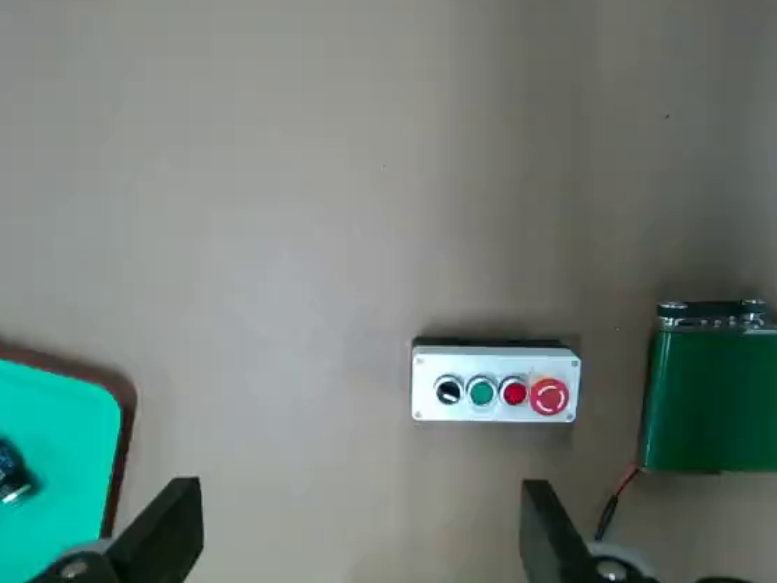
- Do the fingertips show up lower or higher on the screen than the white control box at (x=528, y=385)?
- lower
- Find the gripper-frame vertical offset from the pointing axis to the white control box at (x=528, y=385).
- down by 2.8 inches
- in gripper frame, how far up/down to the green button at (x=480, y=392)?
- down by 3.1 inches
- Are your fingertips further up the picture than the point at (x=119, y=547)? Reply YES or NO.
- YES
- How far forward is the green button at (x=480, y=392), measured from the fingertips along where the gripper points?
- 15.1 inches
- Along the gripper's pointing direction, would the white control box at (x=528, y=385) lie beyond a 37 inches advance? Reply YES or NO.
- NO
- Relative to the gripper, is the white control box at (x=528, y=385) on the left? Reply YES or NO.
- NO
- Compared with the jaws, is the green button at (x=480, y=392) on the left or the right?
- right
